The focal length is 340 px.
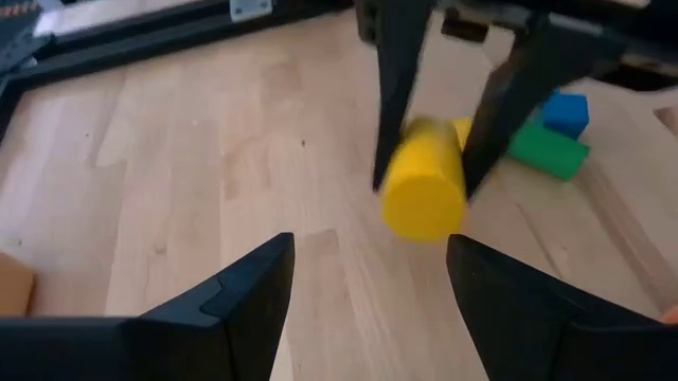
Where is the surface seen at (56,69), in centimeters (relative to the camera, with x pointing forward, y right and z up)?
(40.9, -34.4, 15.1)

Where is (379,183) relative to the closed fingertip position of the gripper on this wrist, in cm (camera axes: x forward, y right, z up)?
(3.8, 0.6, 2.4)

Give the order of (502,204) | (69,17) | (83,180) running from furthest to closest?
(69,17)
(83,180)
(502,204)

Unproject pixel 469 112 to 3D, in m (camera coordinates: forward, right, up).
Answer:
(0.311, 0.116, 0.074)

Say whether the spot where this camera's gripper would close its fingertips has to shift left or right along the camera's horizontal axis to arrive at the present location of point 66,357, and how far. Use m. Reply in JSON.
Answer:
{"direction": "left", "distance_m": 0.039}

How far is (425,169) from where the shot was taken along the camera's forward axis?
114 mm

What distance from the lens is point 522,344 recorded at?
0.229 feet

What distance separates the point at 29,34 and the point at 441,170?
0.606 meters

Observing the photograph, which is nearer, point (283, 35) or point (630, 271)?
point (630, 271)

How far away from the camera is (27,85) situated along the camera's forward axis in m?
0.414

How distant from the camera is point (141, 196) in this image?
31.4cm

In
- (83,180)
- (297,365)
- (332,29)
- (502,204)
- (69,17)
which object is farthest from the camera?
(69,17)

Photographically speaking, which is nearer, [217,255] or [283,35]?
[217,255]

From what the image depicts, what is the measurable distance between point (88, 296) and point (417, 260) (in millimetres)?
259

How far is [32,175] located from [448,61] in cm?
44.0

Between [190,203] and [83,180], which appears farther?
[83,180]

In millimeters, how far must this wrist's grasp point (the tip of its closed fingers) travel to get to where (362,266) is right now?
147

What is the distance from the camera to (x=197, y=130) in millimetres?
346

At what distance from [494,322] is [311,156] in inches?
9.70

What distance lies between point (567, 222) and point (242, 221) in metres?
0.250

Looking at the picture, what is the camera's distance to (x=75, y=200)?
0.321 meters

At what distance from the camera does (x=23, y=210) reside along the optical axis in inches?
12.76

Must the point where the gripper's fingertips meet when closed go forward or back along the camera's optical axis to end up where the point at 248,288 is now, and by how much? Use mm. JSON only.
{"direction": "back", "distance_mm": 40}

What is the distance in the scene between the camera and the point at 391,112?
13.5 cm

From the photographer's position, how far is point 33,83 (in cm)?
41.5

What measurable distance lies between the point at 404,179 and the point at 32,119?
47.6 cm

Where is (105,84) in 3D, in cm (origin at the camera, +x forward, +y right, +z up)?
(40.7, -28.3, 13.2)
